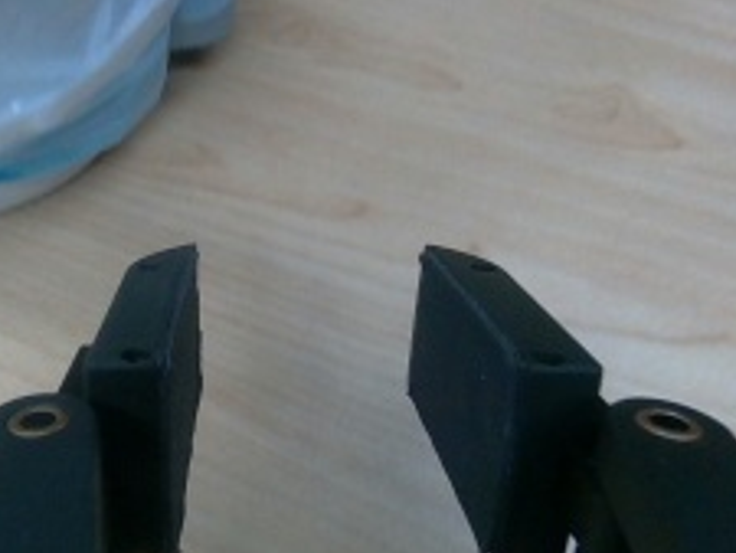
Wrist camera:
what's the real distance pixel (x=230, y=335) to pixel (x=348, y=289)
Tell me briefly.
Just about 3.4 centimetres.
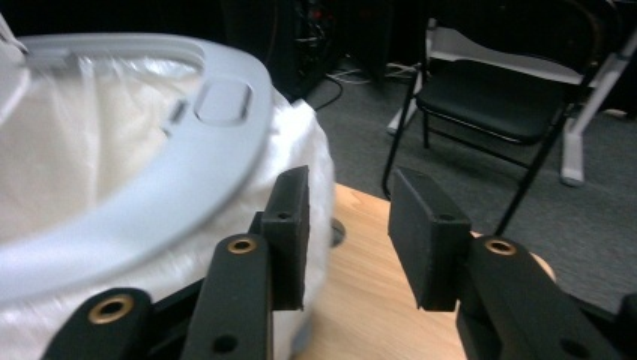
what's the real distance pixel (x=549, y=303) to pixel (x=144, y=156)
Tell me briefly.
Just about 28.0 centimetres.
